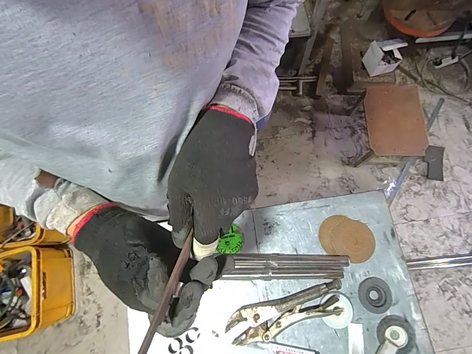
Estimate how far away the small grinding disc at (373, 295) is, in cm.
47.7
